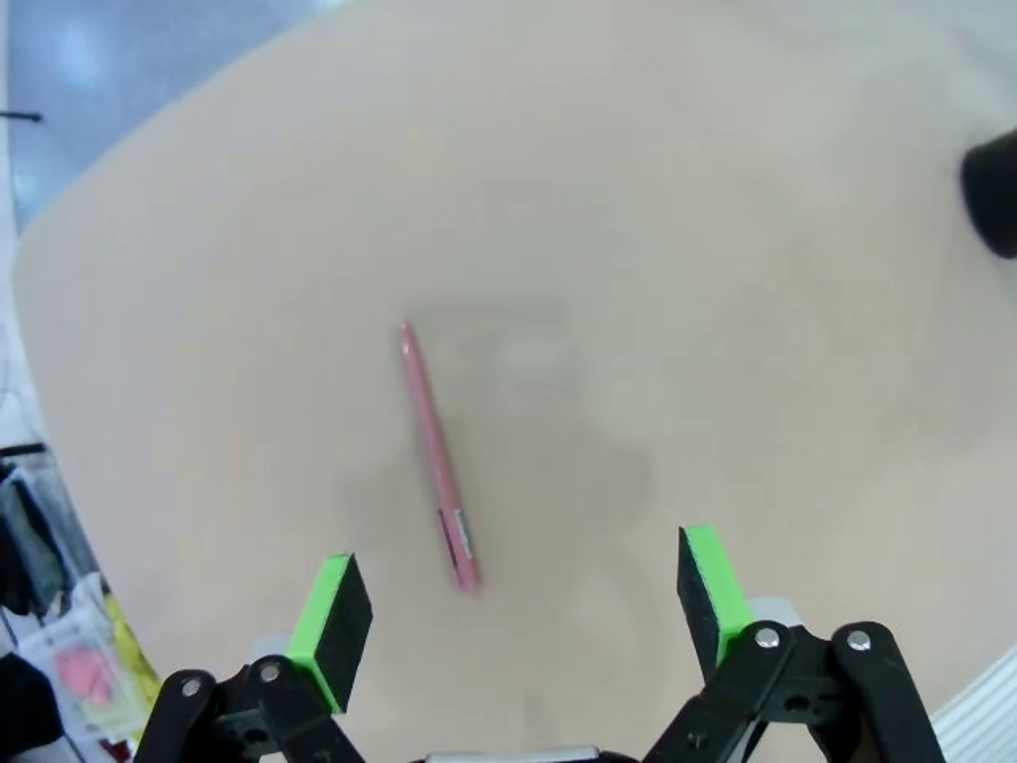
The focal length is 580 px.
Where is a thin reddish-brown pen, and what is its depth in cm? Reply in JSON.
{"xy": [437, 461], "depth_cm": 29.2}
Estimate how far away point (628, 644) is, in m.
0.30
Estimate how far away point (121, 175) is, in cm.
29.9
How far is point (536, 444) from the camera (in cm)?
29.5
